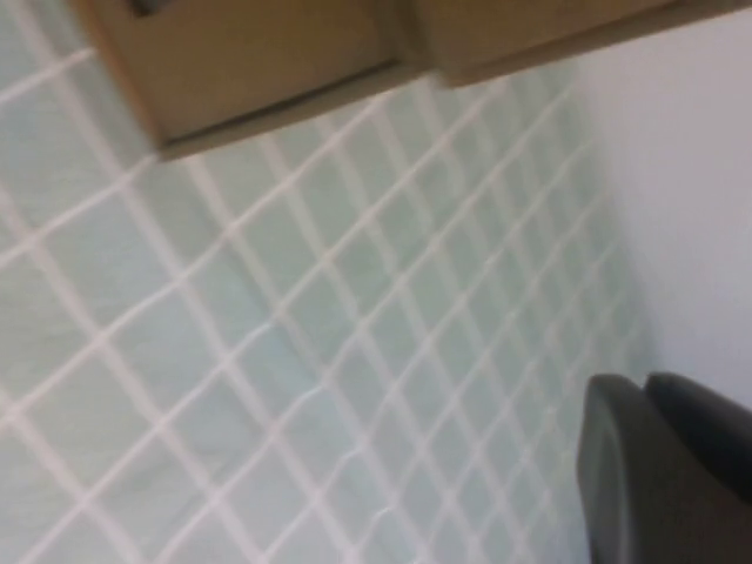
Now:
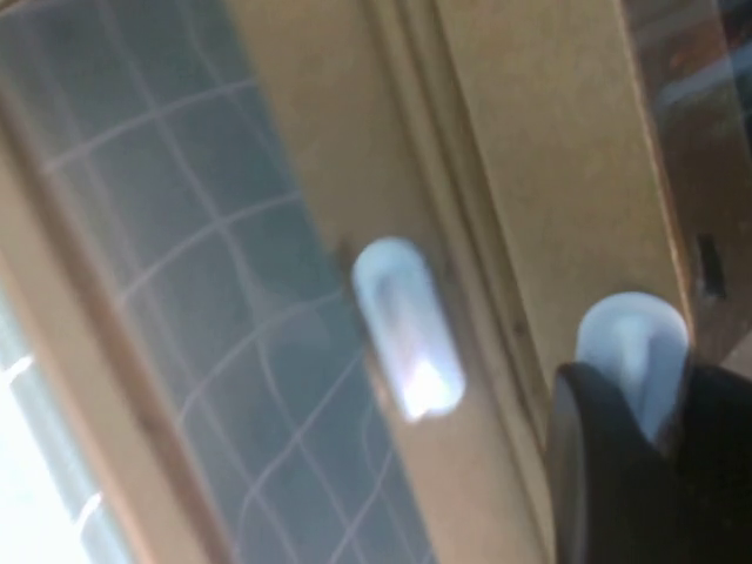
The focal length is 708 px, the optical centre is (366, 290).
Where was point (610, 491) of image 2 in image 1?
on the gripper
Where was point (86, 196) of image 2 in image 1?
out of view
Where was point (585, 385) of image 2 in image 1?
on the gripper
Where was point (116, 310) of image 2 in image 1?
out of view
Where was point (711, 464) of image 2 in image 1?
on the gripper
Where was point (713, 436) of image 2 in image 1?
on the gripper
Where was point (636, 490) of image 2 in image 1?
on the gripper
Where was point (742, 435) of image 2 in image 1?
on the gripper
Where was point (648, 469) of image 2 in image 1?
on the gripper
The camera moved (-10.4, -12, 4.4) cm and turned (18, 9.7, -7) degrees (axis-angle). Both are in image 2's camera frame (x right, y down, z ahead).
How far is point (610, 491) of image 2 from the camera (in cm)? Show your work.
In image 1: it moves with the camera, so can't triangulate
Depth by eye ~ 7.3 cm
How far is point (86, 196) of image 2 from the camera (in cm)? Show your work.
In image 1: out of view, so can't triangulate
Depth by eye ~ 21.5 cm
